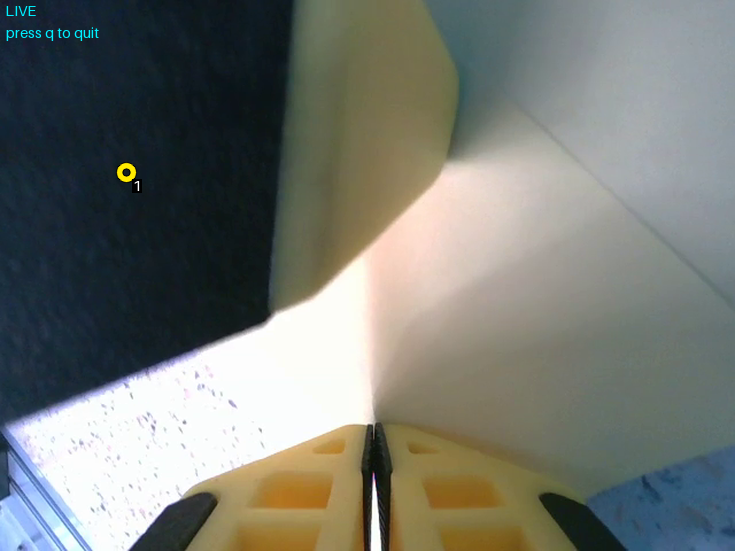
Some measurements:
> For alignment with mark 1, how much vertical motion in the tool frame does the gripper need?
Up 65 millimeters.
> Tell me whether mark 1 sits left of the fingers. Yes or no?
Yes.
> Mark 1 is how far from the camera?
31 millimeters.
